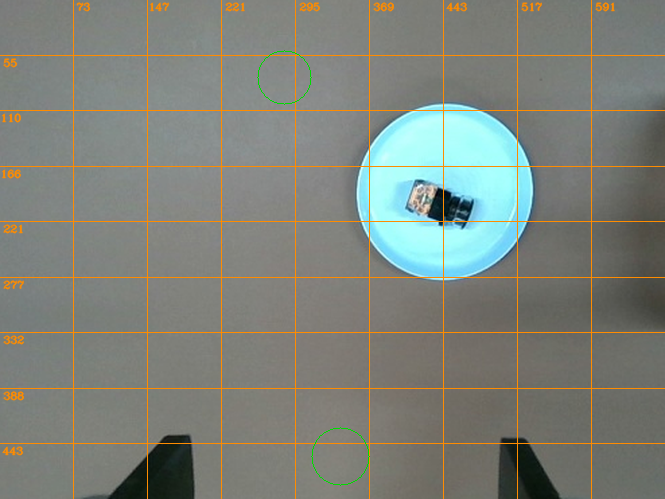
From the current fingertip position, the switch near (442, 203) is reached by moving 0.076 meters right, 0.097 meters up and 0.388 meters forward.
